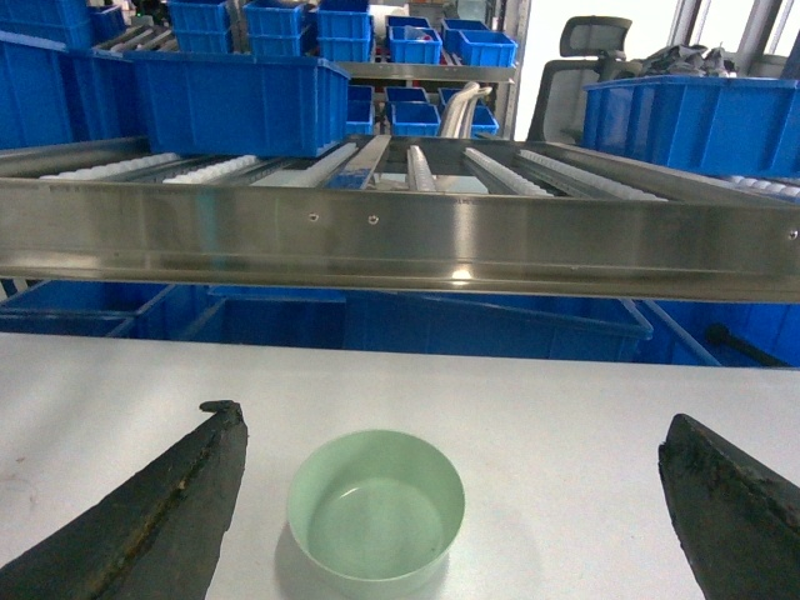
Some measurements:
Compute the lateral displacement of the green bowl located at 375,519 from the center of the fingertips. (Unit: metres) left: 0.038 m
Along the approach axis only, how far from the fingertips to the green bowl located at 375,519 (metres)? about 0.164 m
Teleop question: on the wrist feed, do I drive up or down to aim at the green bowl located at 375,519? down
